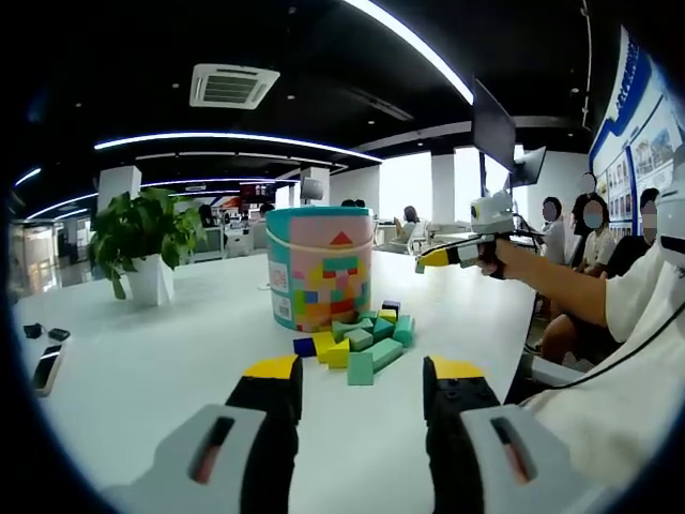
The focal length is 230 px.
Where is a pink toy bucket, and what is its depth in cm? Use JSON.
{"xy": [320, 268], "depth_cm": 33.7}
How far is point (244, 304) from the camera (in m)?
0.46
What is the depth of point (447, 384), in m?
0.08
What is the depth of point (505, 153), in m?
0.96
